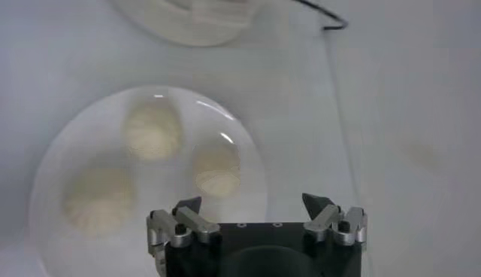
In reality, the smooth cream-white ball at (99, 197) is 8 cm wide.
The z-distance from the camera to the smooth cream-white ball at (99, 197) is 31 cm.
